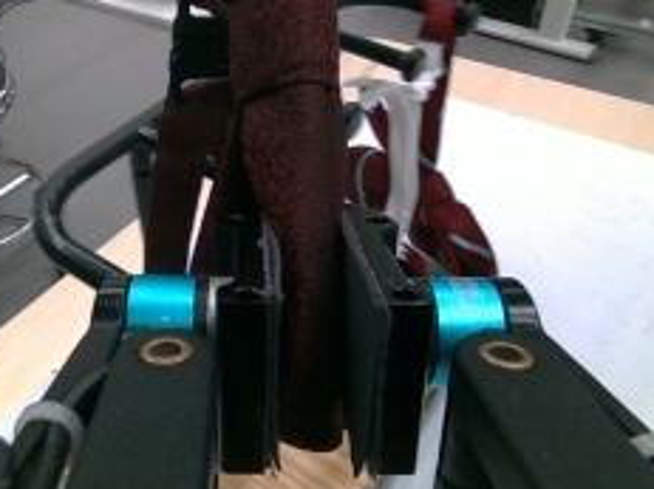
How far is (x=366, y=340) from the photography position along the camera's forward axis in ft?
0.258

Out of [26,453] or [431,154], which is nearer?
[26,453]

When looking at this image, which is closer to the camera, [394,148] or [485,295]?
[485,295]

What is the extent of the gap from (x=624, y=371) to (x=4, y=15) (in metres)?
2.500

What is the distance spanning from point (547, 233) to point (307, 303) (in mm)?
381

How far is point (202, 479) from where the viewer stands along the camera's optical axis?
2.04 inches

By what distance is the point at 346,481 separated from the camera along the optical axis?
0.967 ft

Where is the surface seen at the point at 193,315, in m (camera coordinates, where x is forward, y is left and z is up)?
(0.079, 0.018, -0.009)

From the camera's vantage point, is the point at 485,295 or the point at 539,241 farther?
the point at 539,241

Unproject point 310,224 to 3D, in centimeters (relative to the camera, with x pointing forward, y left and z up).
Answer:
(8.4, 0.3, 0.3)

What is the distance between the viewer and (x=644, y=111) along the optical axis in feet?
1.936

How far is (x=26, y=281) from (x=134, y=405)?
133.2cm

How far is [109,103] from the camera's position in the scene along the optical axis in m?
1.758

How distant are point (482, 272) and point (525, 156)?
228 mm

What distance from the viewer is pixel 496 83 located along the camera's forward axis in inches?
24.39

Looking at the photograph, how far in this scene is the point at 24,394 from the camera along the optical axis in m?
0.342

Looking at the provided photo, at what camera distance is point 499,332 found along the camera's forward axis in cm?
7.6

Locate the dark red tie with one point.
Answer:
(284,100)
